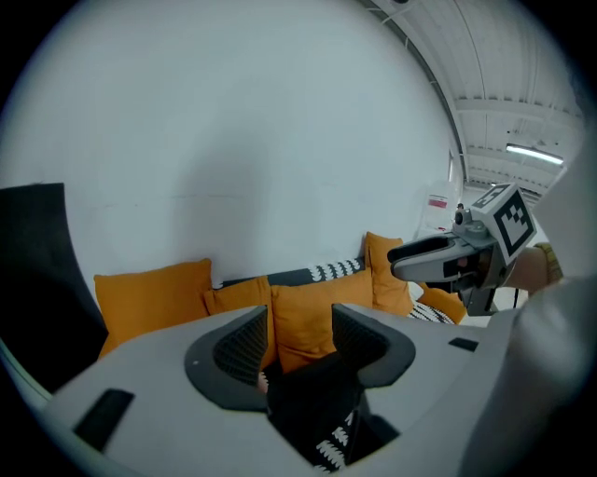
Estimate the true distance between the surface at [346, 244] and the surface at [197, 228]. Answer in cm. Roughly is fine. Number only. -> 64
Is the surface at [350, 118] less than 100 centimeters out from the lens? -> yes
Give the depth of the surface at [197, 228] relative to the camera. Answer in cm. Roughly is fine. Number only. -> 37
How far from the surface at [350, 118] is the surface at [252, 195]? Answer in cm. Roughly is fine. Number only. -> 54
